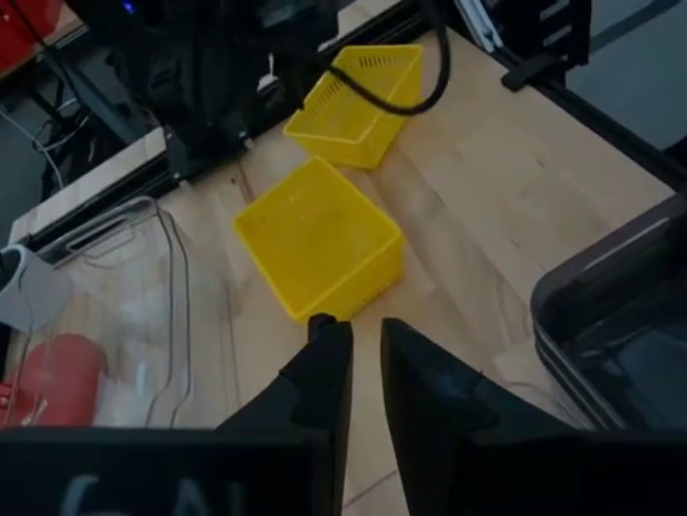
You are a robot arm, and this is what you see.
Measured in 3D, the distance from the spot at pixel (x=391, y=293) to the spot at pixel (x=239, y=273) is 18.5 centimeters.
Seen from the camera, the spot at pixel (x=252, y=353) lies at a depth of 45.2 centimeters.
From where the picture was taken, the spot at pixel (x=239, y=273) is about 52.2 centimeters away.
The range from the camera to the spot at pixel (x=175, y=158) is 67.6 centimeters.
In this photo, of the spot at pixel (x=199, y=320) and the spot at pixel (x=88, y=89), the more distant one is the spot at pixel (x=88, y=89).
